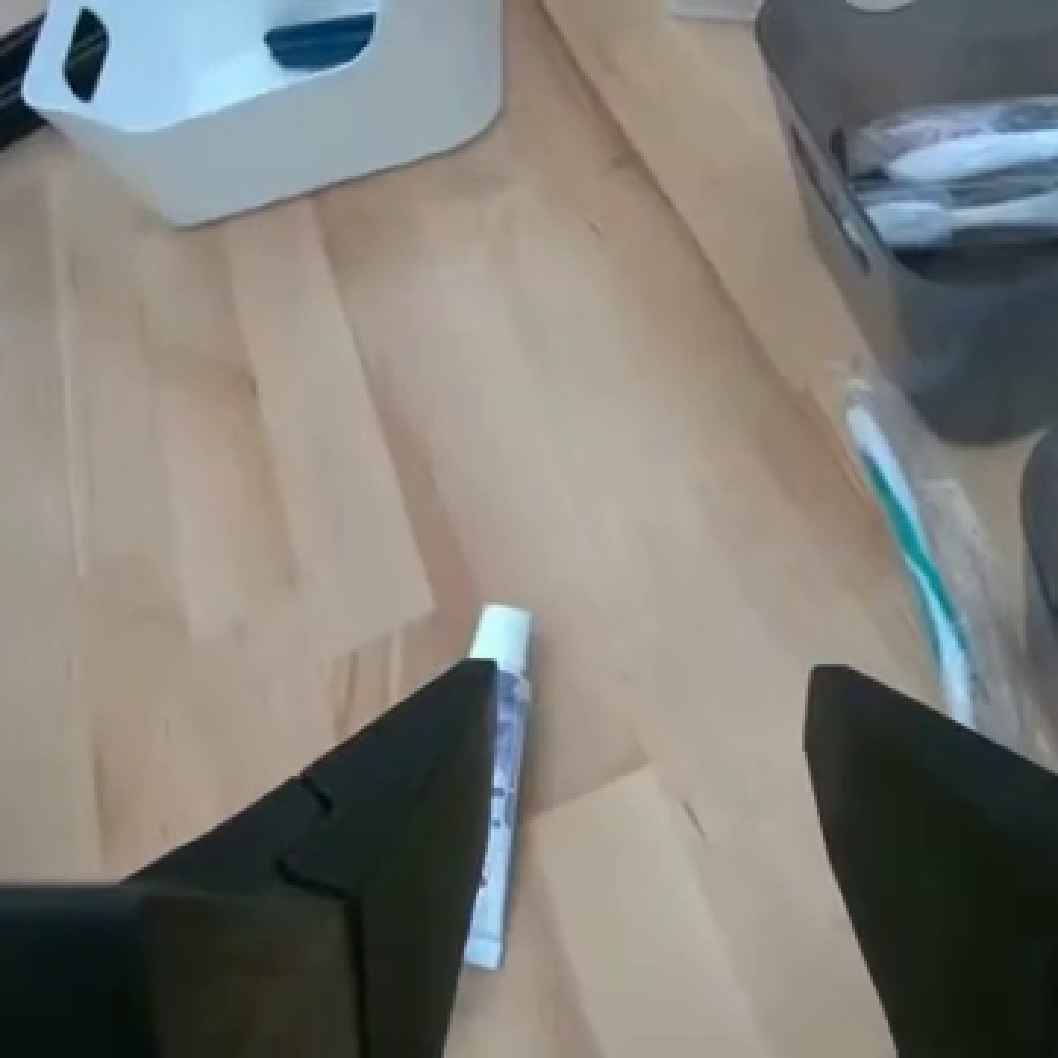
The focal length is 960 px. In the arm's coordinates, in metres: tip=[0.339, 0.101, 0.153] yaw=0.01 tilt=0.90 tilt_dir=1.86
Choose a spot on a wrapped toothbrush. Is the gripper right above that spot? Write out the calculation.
Wrapped toothbrush: at (906, 530)
Going straight down, the gripper lands at: (825, 891)
Gap right in the image ~ 0.035 m
Gap up in the image ~ 0.099 m
Image right, in the arm's axes = (cos(yaw), sin(yaw)) = (cos(0.01), sin(0.01)) = (1.000, 0.010)
Image up, in the arm's axes = (-sin(yaw), cos(yaw)) = (-0.010, 1.000)
Move = gap right * image right + gap up * image up = 0.035 * (1.000, 0.010) + 0.099 * (-0.010, 1.000) = (0.034, 0.099) m
Target = tip + move = (0.339, 0.101) + (0.034, 0.099) = (0.373, 0.200) m
Distance to move = sqrt(0.034**2 + 0.099**2) = 0.105 m
Lined up (within 0.02 m)? 0.105 >= 0.02, so no
